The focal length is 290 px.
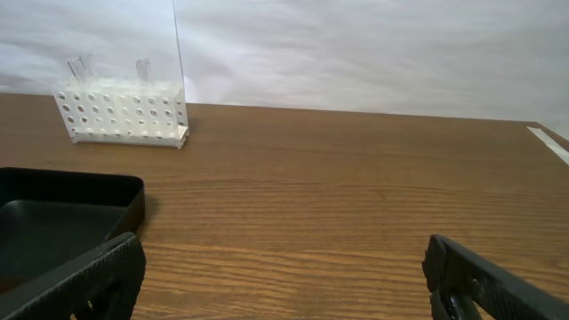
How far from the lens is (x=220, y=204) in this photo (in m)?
0.366

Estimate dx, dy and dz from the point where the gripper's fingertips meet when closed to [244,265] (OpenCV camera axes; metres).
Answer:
(-0.039, 0.072, 0.192)

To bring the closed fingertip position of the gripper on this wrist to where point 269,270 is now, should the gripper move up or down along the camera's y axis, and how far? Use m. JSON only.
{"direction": "down", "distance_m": 0.076}

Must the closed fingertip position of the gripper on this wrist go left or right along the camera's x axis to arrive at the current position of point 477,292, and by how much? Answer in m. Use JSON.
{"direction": "right", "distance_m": 0.048}

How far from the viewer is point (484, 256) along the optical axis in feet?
1.040

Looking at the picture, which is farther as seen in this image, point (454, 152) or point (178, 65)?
point (178, 65)

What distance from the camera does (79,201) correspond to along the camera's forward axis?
1.148 ft

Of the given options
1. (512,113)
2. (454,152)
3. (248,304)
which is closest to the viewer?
(248,304)

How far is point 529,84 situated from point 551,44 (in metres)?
0.077

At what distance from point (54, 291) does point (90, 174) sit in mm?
319

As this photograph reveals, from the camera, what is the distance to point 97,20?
21.38 inches

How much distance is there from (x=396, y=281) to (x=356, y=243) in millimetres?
56

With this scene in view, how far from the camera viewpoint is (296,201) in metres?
0.378

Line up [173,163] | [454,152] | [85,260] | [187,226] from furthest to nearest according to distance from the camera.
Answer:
[454,152], [173,163], [187,226], [85,260]

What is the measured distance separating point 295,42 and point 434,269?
1.767ft

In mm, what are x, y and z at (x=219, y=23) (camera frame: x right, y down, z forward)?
(-120, -262, 544)

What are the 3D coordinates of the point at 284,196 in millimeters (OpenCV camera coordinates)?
(1, 44, 386)

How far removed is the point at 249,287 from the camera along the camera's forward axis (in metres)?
0.272

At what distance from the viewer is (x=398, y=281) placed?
0.286 meters

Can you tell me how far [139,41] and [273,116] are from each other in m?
0.297

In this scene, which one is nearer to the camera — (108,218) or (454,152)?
(108,218)

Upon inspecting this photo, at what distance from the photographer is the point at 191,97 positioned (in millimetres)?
623

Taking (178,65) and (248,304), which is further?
(178,65)

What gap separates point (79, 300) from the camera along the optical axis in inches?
2.76

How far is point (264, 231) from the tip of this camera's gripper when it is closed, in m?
0.238

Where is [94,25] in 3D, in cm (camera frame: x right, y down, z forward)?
(-35.7, -26.1, 54.7)

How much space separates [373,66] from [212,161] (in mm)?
372
